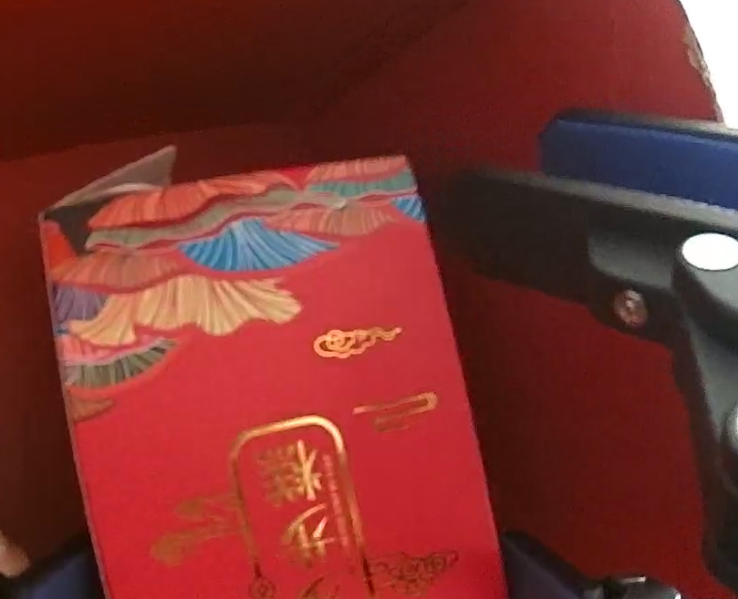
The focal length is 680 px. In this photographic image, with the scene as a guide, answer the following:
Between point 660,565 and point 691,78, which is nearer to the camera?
point 691,78

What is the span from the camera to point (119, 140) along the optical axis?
0.614 ft

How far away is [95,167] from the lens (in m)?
0.183

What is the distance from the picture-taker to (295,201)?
0.413 ft

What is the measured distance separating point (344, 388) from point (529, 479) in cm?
8.3

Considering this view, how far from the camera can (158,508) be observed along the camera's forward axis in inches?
4.34

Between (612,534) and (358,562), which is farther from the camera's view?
(612,534)

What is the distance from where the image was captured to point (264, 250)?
4.86 inches

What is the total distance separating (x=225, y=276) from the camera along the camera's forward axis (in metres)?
0.121

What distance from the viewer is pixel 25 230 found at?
168 mm

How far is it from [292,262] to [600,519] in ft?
0.347

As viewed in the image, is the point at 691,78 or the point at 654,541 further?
the point at 654,541

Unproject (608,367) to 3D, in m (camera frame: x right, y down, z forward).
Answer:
(0.058, 0.015, 0.157)

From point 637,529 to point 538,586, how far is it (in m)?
0.054

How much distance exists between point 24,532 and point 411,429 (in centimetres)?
10.6

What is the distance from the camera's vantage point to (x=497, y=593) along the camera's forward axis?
4.78 inches

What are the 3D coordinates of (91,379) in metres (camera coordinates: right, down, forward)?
(-0.049, 0.014, 0.112)

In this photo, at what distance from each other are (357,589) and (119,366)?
59 millimetres

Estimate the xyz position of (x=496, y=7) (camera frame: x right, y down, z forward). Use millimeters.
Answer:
(33, -75, 161)

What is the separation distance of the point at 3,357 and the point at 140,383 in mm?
71

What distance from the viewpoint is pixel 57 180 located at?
176mm
